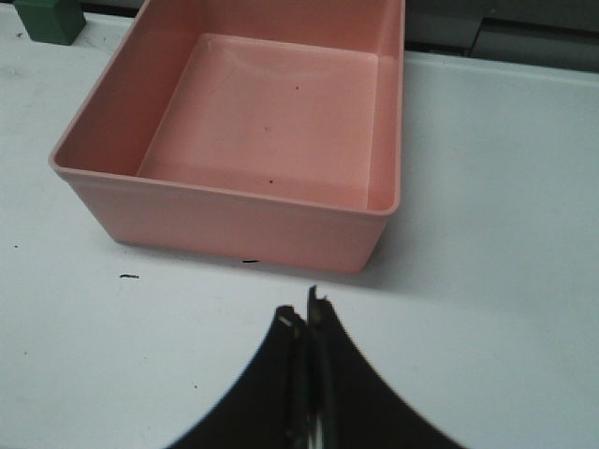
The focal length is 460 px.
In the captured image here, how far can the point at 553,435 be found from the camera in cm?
31.7

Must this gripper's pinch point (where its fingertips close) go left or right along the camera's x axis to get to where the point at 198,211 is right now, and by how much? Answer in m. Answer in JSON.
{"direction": "left", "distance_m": 0.072}

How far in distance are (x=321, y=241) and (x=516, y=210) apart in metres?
0.209

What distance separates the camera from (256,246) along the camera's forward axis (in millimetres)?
360

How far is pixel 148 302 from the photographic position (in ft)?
1.195

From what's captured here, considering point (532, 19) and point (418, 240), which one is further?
point (532, 19)

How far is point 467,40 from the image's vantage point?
55.5 cm

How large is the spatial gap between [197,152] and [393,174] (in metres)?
0.213

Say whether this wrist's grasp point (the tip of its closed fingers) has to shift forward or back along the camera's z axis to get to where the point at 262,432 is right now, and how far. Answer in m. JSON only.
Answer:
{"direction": "back", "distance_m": 0.051}

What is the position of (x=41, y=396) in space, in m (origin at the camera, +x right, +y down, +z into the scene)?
(-0.175, 0.126, 0.320)

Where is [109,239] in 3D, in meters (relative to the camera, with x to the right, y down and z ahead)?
(-0.159, 0.022, 0.396)

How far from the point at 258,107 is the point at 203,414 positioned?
0.309 metres

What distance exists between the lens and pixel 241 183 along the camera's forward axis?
432mm

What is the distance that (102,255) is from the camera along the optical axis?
1.270 ft

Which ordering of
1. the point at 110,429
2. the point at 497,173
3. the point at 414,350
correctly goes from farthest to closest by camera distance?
the point at 497,173, the point at 414,350, the point at 110,429

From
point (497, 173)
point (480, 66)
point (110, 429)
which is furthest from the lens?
point (480, 66)

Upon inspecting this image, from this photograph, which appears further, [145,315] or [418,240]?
[418,240]

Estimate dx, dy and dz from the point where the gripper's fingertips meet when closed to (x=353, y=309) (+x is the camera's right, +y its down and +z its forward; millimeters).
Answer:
(42, 44, 250)

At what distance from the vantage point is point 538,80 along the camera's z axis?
1.778 feet

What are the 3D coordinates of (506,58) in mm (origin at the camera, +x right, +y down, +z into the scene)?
(256, -189, 567)

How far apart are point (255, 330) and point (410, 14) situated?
0.405 meters

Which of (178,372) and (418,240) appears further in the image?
(418,240)

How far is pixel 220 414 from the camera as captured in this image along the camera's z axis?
0.232 ft

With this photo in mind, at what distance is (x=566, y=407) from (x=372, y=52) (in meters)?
0.409

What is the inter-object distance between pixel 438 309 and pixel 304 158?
0.188 m

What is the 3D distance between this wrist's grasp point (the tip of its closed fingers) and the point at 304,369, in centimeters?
2.1

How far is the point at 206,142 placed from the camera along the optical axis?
1.514ft
